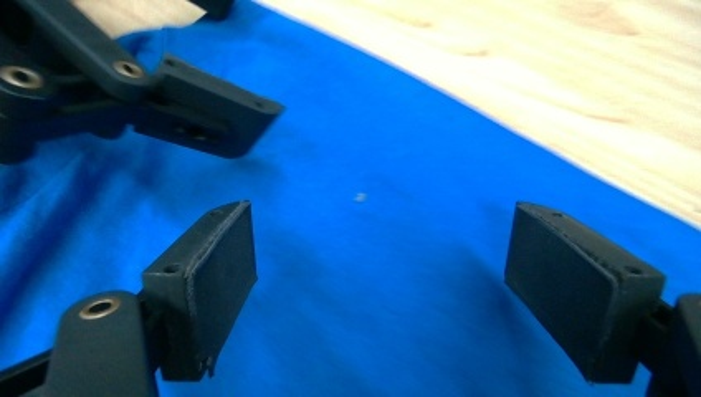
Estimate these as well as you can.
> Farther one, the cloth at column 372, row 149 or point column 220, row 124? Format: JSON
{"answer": "cloth at column 372, row 149"}
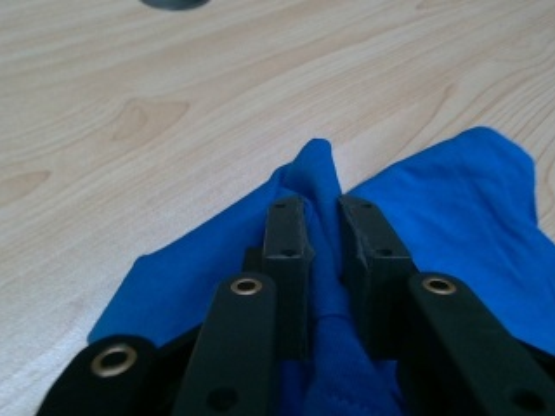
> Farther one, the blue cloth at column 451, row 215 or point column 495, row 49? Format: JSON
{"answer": "point column 495, row 49"}
